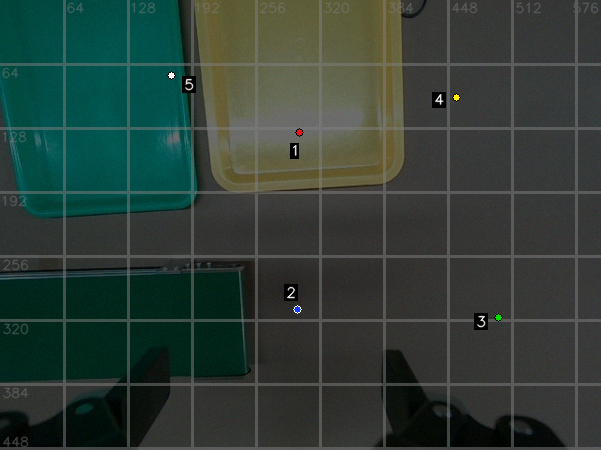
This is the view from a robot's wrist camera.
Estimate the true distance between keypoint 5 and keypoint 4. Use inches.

15.8 in

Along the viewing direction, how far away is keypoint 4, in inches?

20.1 in

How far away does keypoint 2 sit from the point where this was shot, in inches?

22.1 in

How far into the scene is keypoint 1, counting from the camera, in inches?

20.3 in

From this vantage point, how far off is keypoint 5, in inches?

19.8 in

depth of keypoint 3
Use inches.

22.1 in

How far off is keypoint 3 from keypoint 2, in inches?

12.3 in

